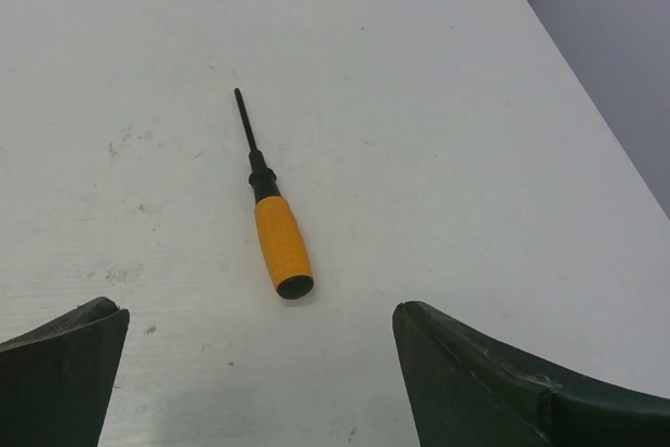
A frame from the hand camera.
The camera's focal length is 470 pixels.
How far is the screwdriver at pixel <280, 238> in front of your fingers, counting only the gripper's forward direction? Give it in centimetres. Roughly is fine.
7cm.
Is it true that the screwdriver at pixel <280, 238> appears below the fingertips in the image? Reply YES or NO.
NO.
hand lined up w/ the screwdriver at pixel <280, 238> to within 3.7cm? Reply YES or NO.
NO.
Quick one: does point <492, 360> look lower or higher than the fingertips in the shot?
Lower.
